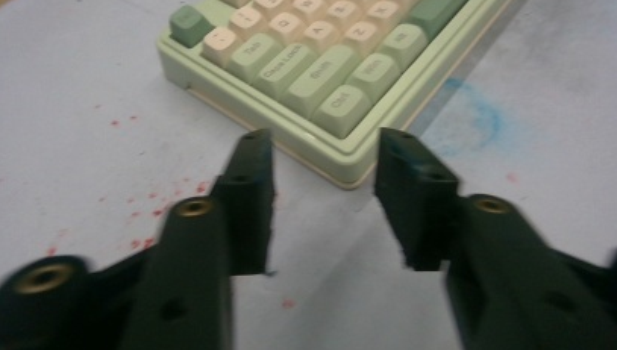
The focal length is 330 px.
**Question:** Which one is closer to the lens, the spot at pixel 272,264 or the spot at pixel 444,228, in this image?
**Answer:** spot at pixel 444,228

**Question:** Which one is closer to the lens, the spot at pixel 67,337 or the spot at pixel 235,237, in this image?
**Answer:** spot at pixel 67,337

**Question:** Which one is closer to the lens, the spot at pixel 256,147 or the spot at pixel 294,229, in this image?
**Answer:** spot at pixel 256,147

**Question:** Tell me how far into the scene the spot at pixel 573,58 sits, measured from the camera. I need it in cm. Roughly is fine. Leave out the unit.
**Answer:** 17

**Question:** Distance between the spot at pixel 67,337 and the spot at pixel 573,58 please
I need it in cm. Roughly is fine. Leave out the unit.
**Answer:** 23

